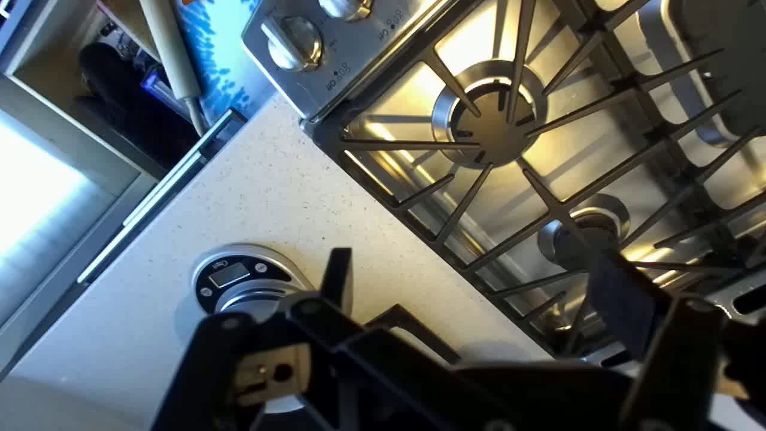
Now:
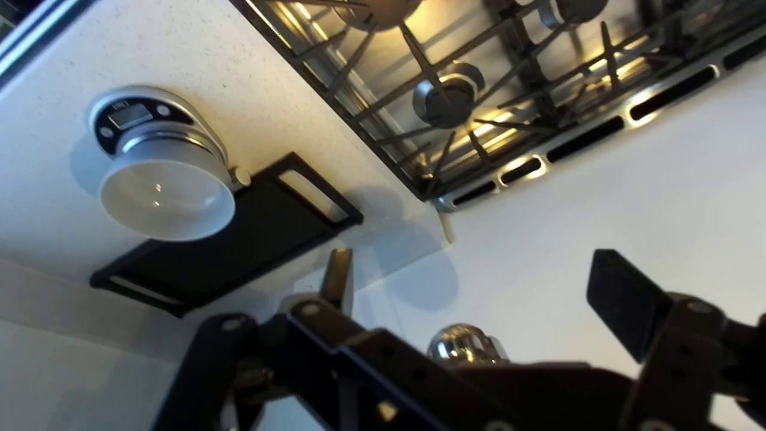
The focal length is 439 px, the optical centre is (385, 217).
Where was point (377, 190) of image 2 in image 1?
[499, 345]
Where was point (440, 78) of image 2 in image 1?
[571, 214]
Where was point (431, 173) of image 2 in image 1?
[568, 325]
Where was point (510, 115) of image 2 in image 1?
[666, 251]
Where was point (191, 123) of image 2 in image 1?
[289, 279]
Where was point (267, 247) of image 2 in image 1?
hidden
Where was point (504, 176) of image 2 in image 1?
hidden
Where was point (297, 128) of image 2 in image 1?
[402, 279]
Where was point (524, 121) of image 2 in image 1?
[689, 260]
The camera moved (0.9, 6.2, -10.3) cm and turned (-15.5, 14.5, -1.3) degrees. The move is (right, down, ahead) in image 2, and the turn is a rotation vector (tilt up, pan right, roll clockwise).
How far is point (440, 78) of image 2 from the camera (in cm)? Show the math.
Same point in image 1: (571, 214)
Lens distortion: small
Corrected for the turn = (571, 214) rotated by (15.5, -14.5, 1.3) degrees = (455, 99)
Parallax in y = 99 − 78 = 21 px
Pixels from centre = 99 − 217 = -118 px
Depth = (focal length × move down − pixels from centre × move ahead) ÷ parallax = (439 × 6.2 − (-118) × (-10.3)) ÷ 21 = (2721.8 − 1215.4) ÷ 21 = 1506.4 ÷ 21 = 71.7 cm
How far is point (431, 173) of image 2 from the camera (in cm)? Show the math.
Same point in image 1: (568, 325)
Lens distortion: small
Corrected for the turn = (568, 325) rotated by (15.5, -14.5, 1.3) degrees = (443, 203)
Parallax in y = 203 − 173 = 30 px
Pixels from centre = 203 − 217 = -14 px
Depth = (focal length × move down − pixels from centre × move ahead) ÷ parallax = (439 × 6.2 − (-14) × (-10.3)) ÷ 30 = (2721.8 − 144.2) ÷ 30 = 2577.6 ÷ 30 = 85.9 cm
